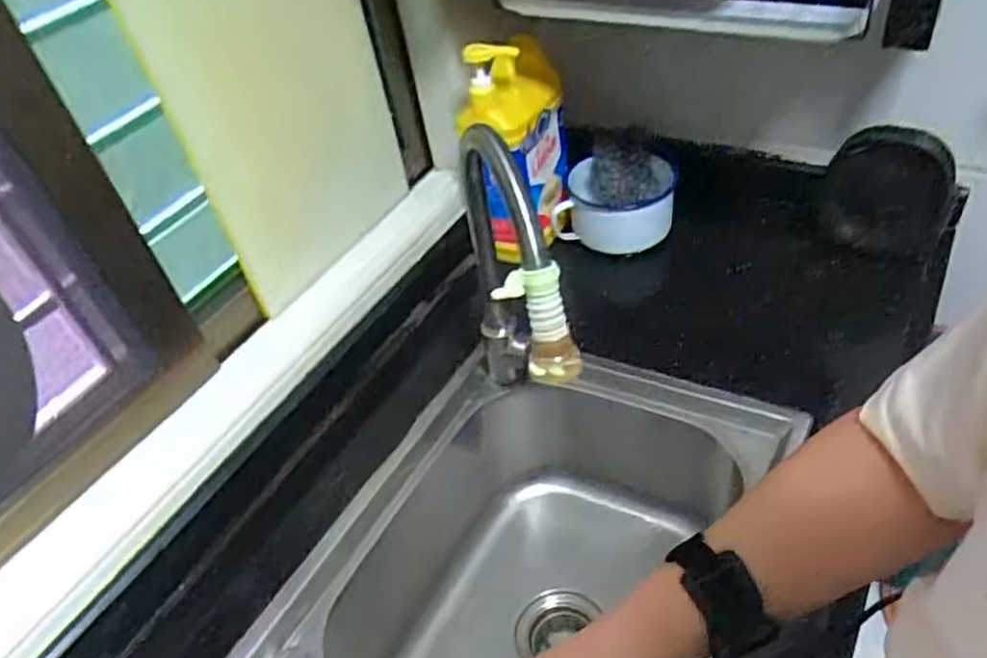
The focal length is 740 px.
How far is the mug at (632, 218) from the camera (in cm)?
107.3
